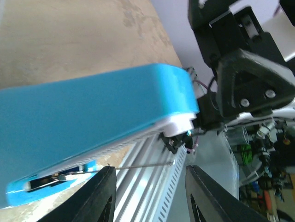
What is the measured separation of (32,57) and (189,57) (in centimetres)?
59.6

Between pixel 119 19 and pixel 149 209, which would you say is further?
pixel 119 19

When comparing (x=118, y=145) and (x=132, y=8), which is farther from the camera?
(x=132, y=8)

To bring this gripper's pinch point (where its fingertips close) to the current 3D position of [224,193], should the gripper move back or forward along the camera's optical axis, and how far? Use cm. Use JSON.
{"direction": "back", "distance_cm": 3.4}

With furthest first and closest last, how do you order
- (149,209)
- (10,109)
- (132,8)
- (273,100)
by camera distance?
(132,8), (149,209), (273,100), (10,109)

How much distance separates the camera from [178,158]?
1.526 ft

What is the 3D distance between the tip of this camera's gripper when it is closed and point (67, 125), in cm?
5.4

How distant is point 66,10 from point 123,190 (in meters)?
0.313

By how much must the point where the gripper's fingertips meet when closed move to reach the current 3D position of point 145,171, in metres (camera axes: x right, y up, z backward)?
(-0.008, -0.084, -0.259)

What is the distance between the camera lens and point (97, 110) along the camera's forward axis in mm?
92

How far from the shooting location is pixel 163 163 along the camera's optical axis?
40.8 centimetres

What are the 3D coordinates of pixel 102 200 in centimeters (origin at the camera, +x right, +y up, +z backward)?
(-1.9, -3.7, -7.4)

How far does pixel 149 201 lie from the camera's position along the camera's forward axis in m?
0.341

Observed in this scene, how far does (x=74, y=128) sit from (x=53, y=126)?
0.057 feet

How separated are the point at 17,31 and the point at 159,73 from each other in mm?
238

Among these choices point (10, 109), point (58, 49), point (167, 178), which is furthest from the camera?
point (167, 178)

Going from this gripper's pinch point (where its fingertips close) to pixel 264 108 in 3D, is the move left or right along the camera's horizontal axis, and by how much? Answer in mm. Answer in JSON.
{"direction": "right", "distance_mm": 106}

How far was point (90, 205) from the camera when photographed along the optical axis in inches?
2.40

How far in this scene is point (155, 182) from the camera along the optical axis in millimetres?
370

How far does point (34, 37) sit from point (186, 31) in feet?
1.791

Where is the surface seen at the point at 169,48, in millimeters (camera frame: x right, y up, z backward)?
(71, 212, -604)

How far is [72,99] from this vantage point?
0.100 metres

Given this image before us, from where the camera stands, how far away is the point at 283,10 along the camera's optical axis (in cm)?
17.8

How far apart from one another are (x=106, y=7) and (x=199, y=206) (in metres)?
0.420

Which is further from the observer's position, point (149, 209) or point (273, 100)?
point (149, 209)

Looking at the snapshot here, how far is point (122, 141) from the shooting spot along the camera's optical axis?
3.55 inches

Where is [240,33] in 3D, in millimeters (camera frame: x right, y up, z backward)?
(104, 86, -200)
